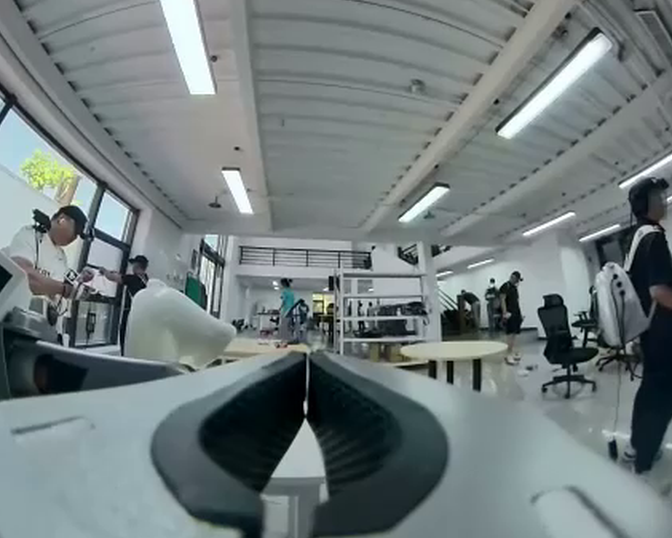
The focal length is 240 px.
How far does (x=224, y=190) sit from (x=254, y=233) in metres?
1.318

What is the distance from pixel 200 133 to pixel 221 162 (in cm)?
57.5

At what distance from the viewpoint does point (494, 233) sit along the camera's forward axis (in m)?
5.485

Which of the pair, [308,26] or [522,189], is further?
[522,189]

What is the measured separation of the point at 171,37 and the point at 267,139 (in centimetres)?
152.0

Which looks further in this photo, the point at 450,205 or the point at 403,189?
the point at 450,205

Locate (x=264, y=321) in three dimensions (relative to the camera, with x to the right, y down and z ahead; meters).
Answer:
(-1.832, 1.398, 6.027)

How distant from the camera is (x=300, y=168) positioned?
2882 mm

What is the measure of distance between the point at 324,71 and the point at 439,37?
0.916m

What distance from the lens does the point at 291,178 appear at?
121.53 inches

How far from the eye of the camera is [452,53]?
1.301 meters

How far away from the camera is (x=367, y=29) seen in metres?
1.146

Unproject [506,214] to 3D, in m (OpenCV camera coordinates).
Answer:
(3.594, -1.018, 4.411)

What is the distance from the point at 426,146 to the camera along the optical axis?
8.094 feet

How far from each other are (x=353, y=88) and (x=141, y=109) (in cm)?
206.6

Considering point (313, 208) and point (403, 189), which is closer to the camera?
point (403, 189)

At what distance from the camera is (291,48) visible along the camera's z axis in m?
1.263

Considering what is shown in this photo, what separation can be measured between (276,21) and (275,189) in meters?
2.461

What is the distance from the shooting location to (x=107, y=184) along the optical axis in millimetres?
2263

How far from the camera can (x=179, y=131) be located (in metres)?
1.956

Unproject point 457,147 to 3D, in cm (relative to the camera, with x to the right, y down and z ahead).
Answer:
(147.7, -138.8, 247.7)

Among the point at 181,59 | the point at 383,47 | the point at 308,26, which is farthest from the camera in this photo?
the point at 383,47

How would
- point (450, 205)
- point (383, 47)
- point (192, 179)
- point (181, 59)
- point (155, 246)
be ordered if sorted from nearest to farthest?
point (181, 59) < point (383, 47) < point (192, 179) < point (155, 246) < point (450, 205)
